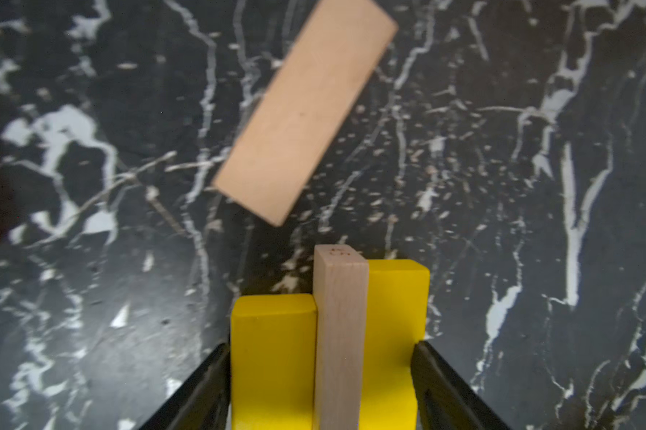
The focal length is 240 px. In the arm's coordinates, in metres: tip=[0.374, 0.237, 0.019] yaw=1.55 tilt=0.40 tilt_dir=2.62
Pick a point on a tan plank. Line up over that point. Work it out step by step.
Tan plank: at (347, 32)
Where the gripper would land: (326, 354)
Offset right in the picture ~ 0.008 m
Offset up in the picture ~ 0.111 m
Picture right, in the arm's axes = (cos(yaw), sin(yaw)) = (cos(1.55), sin(1.55)) = (0.021, 1.000)
Picture up, in the arm's axes = (-sin(yaw), cos(yaw)) = (-1.000, 0.021)
Move = offset right * picture right + offset up * picture up = 0.008 * (0.021, 1.000) + 0.111 * (-1.000, 0.021) = (-0.111, 0.010) m
New position = tip + move = (0.374, 0.237) + (-0.111, 0.010) = (0.263, 0.247) m
Length of the move = sqrt((-0.111)**2 + 0.010**2) = 0.111 m
Lined up already (within 0.02 m)? 0.111 >= 0.02, so no
